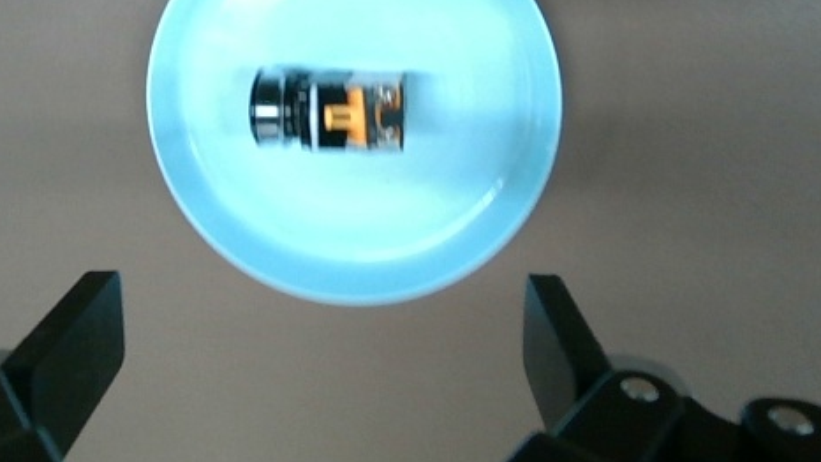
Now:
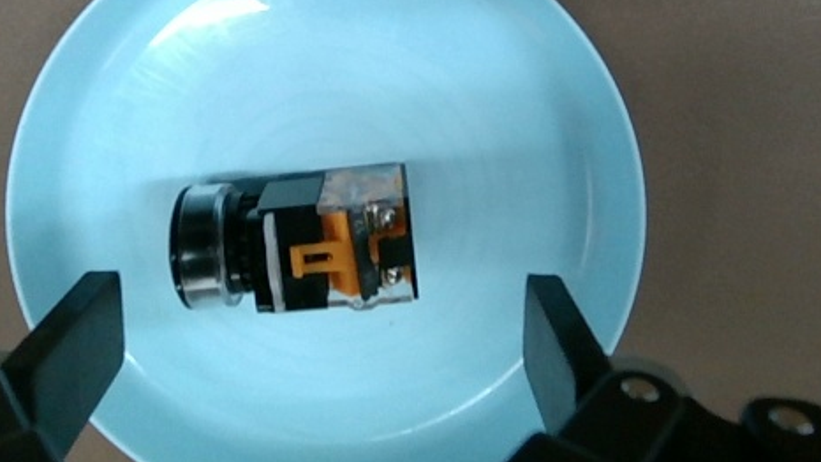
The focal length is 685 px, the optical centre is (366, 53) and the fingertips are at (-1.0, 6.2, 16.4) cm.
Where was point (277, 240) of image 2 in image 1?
[317, 102]
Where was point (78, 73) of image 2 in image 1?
out of view
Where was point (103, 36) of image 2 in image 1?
out of view
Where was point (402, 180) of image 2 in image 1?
[402, 77]
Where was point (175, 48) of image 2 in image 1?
out of view
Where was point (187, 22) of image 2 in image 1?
out of view
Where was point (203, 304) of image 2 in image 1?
[267, 139]
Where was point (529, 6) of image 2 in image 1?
out of view
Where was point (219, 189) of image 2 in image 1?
[282, 69]
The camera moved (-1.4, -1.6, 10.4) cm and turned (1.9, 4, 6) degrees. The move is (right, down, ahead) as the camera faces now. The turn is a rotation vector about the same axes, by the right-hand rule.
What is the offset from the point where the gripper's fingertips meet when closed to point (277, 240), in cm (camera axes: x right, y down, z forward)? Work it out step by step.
Same point in image 1: (317, 102)
Lens distortion: small
Corrected for the turn = (317, 102) rotated by (-1.9, -4, -6) degrees = (275, 133)
Disparity in y = 133 - 240 = -107 px
Pixels from centre = 133 - 53 = 80 px
Depth = (focal length × move down - pixels from centre × move ahead) / disparity = (685 × (-1.6) - 80 × 10.4) / (-107) = (-1096 - 832) / (-107) = -1928 / (-107) = 18.0 cm
Right of the camera = (x - centre x) × depth / focal length = (277 - 366) × 18.0 / 685 = -2.3 cm
Down from the camera = (y - centre y) × depth / focal length = (240 - 53) × 18.0 / 685 = 4.9 cm
Offset = (right, down, depth) - fingertips = (-2.3, 4.9, 18.0) - (-1.0, 6.2, 16.4) = (-1.3, -1.3, 1.6) cm
If I closed now, would that point be between the fingertips? no
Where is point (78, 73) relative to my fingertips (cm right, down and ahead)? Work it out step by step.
Same point in image 1: out of view, so can't triangulate
Depth ≈ 19.7 cm
Right of the camera = (x - centre x) × depth / focal length = (78 - 366) × 19.7 / 685 = -8.3 cm
Down from the camera = (y - centre y) × depth / focal length = (73 - 53) × 19.7 / 685 = 0.6 cm
Offset = (right, down, depth) - fingertips = (-8.3, 0.6, 19.7) - (-1.0, 6.2, 16.4) = (-7.3, -5.6, 3.3) cm
If I closed now, would that point be between the fingertips? no
